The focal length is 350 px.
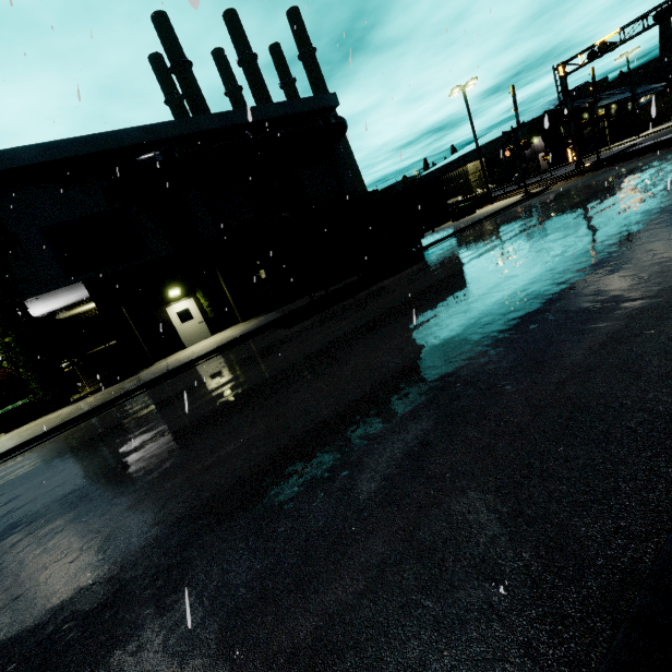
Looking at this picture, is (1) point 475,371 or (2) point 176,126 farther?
(2) point 176,126

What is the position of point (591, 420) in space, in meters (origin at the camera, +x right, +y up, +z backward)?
(2.58, -0.86, -3.53)

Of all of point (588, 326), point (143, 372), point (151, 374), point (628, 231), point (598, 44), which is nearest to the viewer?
point (588, 326)

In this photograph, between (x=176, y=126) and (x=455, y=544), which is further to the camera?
(x=176, y=126)

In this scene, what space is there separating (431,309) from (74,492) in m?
8.95

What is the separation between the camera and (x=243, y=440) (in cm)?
615

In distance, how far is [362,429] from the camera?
500 cm

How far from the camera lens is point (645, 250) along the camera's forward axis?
743 centimetres

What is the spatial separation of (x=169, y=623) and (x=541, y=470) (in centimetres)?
367

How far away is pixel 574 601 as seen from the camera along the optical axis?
7.15 feet

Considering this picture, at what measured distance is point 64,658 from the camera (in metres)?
3.20

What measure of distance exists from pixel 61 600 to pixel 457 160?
77818 millimetres

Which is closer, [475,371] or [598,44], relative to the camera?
[475,371]

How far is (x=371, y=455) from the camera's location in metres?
4.35

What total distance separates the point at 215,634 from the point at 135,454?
5733mm

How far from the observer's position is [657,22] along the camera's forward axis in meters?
25.3

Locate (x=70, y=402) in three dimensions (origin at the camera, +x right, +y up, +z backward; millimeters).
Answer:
(-12782, -3192, -16610)

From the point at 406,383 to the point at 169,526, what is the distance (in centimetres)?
399

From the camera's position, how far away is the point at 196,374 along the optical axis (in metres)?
12.9

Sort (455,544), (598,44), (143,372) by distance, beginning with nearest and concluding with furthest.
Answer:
1. (455,544)
2. (143,372)
3. (598,44)

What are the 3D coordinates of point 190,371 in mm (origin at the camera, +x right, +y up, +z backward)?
(-5861, -1441, -13946)

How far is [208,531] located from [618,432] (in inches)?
177

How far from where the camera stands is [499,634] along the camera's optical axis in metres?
2.16
